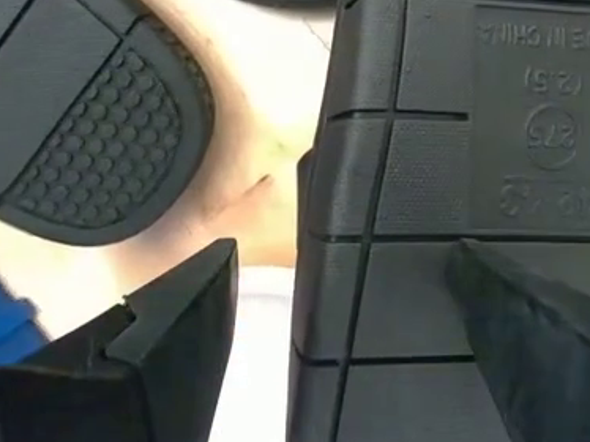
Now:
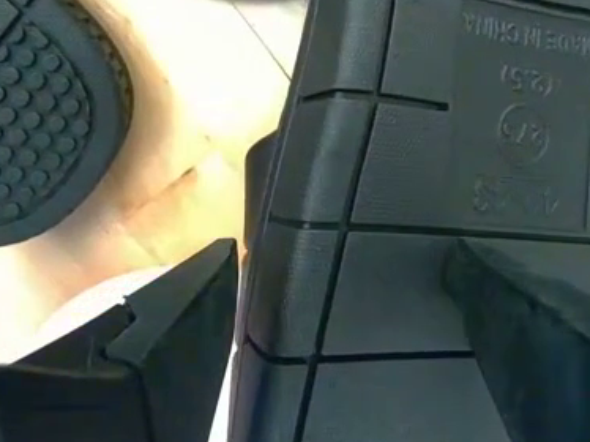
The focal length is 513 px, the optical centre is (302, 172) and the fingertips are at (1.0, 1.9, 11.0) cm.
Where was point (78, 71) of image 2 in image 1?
[168, 90]
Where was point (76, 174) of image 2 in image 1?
[166, 182]
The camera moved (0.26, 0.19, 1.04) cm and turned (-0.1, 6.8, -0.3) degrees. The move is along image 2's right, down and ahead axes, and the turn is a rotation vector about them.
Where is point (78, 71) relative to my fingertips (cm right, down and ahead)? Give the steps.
Match in image 1: (168, 90)
Lens distortion: small, but there's too little parallax to triangulate reliably
Depth ~ 13.7 cm
Right of the camera = (x - centre x) * depth / focal length = (78 - 302) * 13.7 / 513 = -6.0 cm
Down from the camera = (y - centre y) * depth / focal length = (71 - 172) * 13.7 / 513 = -2.7 cm
Offset = (right, down, depth) - fingertips = (-6.0, -2.7, 13.7) - (1.0, 1.9, 11.0) = (-7.0, -4.6, 2.7) cm
Between the fingers? no
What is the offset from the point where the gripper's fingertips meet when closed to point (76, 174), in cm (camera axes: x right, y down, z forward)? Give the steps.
Match in image 1: (166, 182)
Lens distortion: small
With the camera's turn undone = (166, 182) rotated by (0.1, -6.8, 0.3) degrees = (98, 181)
Parallax in x = 98 - 76 = 22 px
Pixels from centre = 98 - 302 = -204 px
Depth = (focal length * move right - pixels from centre * move ahead) / parallax = (513 * 0.26 - (-204) * 1.04) / 22 = (133.38 - (-212.16)) / 22 = 345.54 / 22 = 15.7 cm
Right of the camera = (x - centre x) * depth / focal length = (76 - 302) * 15.7 / 513 = -6.9 cm
Down from the camera = (y - centre y) * depth / focal length = (174 - 172) * 15.7 / 513 = 0.1 cm
Offset = (right, down, depth) - fingertips = (-6.9, 0.1, 15.7) - (1.0, 1.9, 11.0) = (-7.9, -1.8, 4.7) cm
Between the fingers? no
